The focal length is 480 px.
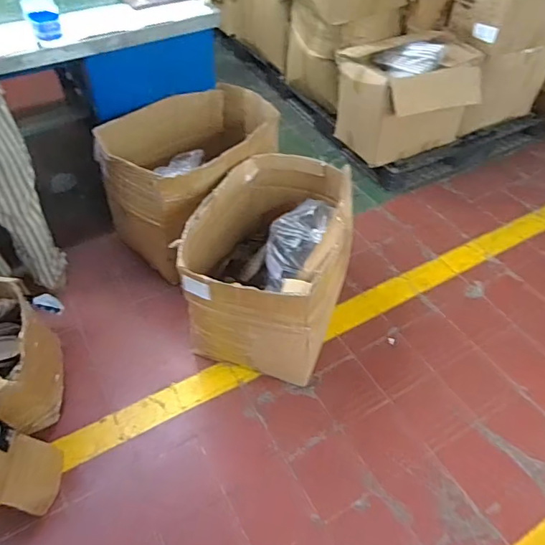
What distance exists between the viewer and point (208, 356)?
1729mm

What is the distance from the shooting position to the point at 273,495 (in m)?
1.42

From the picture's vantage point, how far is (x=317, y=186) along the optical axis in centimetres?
179.7

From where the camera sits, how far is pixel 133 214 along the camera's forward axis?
1.82m

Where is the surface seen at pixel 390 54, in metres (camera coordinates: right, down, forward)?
(0.528, -0.978, 2.140)

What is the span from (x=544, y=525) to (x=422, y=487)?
0.34 metres

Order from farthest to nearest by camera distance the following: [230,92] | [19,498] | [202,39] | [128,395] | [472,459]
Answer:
1. [230,92]
2. [202,39]
3. [128,395]
4. [472,459]
5. [19,498]

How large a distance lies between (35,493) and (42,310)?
1.902ft

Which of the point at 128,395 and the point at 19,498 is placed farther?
the point at 128,395

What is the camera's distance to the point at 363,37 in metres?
2.24

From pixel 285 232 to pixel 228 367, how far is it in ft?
1.72

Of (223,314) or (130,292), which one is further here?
(130,292)

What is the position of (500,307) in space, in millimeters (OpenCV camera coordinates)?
(908, 141, 1920)

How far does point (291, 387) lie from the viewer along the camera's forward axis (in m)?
1.64

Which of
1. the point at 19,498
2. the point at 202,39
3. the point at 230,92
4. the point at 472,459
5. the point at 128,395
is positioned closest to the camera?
the point at 19,498

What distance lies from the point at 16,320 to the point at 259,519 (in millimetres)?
954

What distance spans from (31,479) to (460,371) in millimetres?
1391

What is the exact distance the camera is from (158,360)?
1.73m

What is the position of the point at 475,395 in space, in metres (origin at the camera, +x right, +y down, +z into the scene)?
(0.680, 0.411, 1.621)

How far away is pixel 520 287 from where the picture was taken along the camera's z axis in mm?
1939

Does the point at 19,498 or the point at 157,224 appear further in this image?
the point at 157,224

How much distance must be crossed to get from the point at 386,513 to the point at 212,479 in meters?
0.51

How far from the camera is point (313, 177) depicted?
1778 mm
